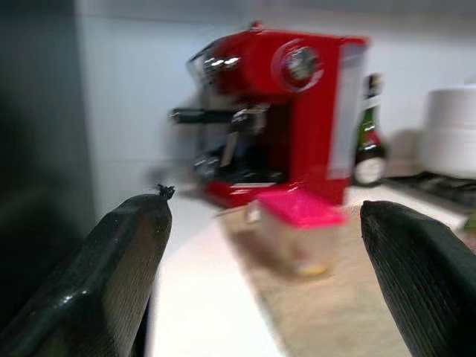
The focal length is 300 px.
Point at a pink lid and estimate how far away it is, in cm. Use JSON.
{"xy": [300, 208], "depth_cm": 30.1}
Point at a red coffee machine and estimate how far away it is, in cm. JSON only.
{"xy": [293, 83], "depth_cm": 45.4}
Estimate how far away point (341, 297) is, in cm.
26.6
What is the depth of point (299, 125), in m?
0.478
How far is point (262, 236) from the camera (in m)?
0.346
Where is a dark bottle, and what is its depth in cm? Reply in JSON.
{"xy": [370, 152], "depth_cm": 63.5}
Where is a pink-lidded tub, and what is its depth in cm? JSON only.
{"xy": [300, 224], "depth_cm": 26.8}
